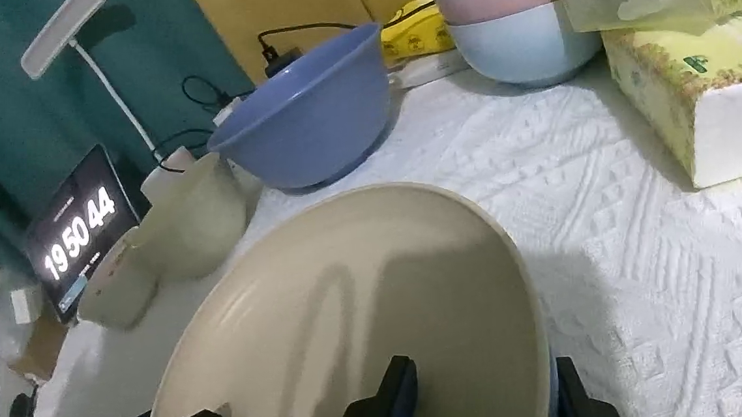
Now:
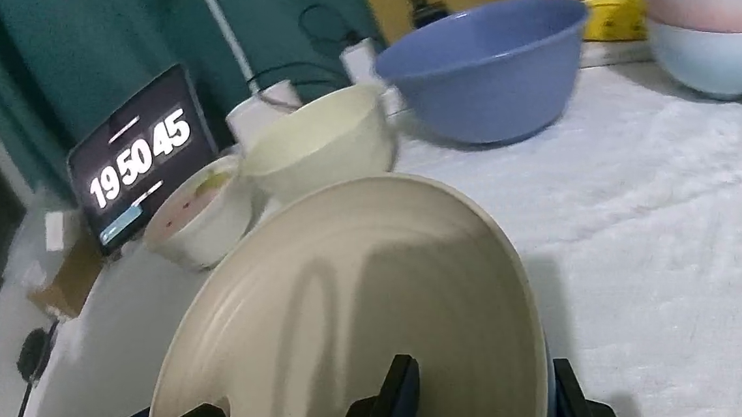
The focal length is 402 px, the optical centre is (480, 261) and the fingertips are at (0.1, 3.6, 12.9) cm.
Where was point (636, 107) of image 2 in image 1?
[451, 117]
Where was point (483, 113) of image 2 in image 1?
[298, 158]
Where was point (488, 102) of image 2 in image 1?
[297, 147]
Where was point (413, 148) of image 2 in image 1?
[269, 198]
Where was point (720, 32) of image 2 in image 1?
[512, 14]
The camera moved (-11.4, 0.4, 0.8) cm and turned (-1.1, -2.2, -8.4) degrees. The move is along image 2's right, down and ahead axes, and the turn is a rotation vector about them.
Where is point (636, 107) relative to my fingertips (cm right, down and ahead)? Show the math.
In image 1: (451, 117)
Lens distortion: too large to triangulate
Estimated depth: about 27.7 cm
Right of the camera: about 12.0 cm
Down from the camera: about -11.9 cm
Offset = (right, down, depth) - fingertips = (12.0, -11.9, 27.7) - (0.1, 3.6, 12.9) = (11.9, -15.5, 14.8) cm
Between the fingers? no
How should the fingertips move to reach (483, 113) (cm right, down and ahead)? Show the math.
In image 1: (298, 158)
Lens distortion: too large to triangulate
Estimated depth: about 24.6 cm
Right of the camera: about 0.2 cm
Down from the camera: about -9.5 cm
Offset = (right, down, depth) - fingertips = (0.2, -9.5, 24.6) - (0.1, 3.6, 12.9) = (0.1, -13.1, 11.7) cm
Between the fingers? no
